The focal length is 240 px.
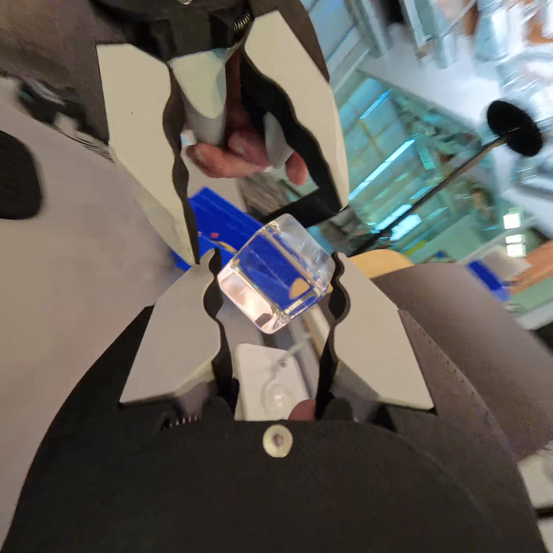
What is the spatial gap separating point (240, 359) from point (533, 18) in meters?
4.04

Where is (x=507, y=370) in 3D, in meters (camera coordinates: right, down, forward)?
(0.341, 0.138, 0.357)

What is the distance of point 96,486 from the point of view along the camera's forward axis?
0.04 metres

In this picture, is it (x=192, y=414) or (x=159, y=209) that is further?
(x=159, y=209)

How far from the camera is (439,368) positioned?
69 millimetres

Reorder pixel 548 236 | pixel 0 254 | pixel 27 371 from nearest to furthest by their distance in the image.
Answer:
1. pixel 27 371
2. pixel 0 254
3. pixel 548 236

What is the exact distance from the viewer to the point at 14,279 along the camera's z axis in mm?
284

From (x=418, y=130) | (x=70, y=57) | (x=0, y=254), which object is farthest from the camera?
(x=418, y=130)

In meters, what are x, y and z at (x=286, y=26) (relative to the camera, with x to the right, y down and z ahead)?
(0.005, -0.114, 0.109)

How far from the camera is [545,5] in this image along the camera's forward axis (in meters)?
1.96

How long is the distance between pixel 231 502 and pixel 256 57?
0.15 m

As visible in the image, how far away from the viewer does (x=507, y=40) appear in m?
2.15

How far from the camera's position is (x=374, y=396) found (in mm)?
62

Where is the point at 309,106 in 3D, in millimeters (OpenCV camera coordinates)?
(15, -76, 107)

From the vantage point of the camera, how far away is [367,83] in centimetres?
465.6

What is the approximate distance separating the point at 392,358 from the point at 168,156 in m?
0.11

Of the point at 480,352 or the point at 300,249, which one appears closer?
the point at 300,249

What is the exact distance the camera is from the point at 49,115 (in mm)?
551

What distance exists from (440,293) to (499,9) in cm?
331.0

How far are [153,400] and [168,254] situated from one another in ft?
1.56

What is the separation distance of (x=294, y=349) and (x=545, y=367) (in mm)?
410

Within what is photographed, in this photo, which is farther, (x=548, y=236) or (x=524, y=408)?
(x=548, y=236)

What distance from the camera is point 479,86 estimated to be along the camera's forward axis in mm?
2696
